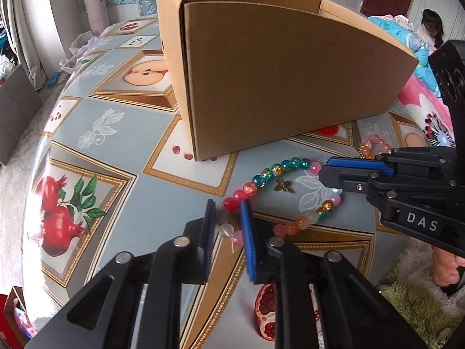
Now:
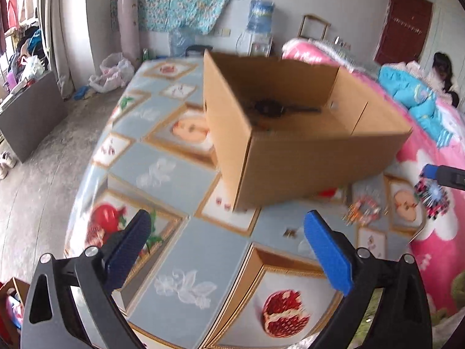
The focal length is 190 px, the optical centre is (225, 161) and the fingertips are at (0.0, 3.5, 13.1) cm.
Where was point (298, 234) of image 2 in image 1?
[295, 187]
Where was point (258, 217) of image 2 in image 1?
[234, 167]
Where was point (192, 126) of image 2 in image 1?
[148, 70]
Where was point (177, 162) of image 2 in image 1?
[126, 110]
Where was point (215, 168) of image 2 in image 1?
[173, 109]
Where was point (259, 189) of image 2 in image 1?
[223, 116]
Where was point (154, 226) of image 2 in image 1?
[94, 196]
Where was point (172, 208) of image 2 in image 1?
[117, 168]
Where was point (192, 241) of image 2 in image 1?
[140, 210]
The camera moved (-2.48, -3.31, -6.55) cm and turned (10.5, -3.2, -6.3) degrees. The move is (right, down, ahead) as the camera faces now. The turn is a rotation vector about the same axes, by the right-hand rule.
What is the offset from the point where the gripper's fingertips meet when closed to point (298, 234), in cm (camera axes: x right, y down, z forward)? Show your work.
Same point in image 1: (295, 187)
Lens distortion: too large to triangulate
Depth: about 19.9 cm
Right of the camera: about 8.5 cm
Down from the camera: about 8.6 cm
From the fingertips = (right, down, depth) - fingertips = (8.5, 8.6, 19.9) - (0.0, 3.5, 13.1) = (8.5, 5.1, 6.8) cm
Is that point where the fingertips would close? no
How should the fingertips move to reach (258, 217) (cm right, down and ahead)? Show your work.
Same point in image 1: (234, 167)
Lens distortion: too large to triangulate
Depth: about 21.2 cm
Right of the camera: about 3.9 cm
Down from the camera: about 6.6 cm
From the fingertips = (right, down, depth) - fingertips = (3.9, 6.6, 21.2) - (0.0, 3.5, 13.1) = (3.9, 3.1, 8.1) cm
Is that point where the fingertips would close? no
